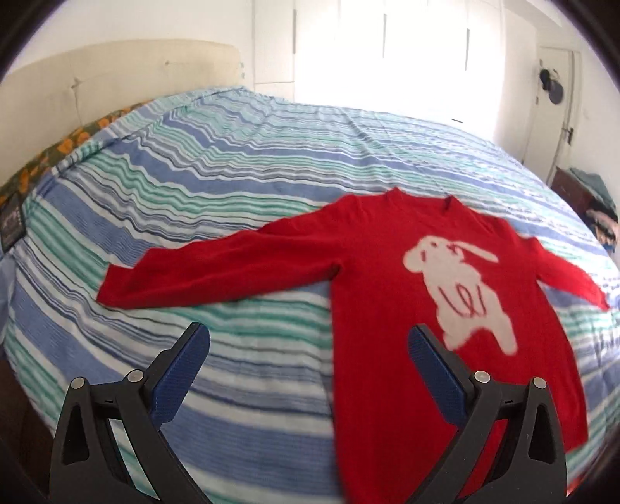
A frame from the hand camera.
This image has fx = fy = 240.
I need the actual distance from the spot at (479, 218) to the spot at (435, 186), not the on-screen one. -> roughly 0.128 metres
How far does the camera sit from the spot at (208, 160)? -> The camera is 0.473 metres from the spot at (208, 160).
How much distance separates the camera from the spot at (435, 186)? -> It's about 0.460 metres away.
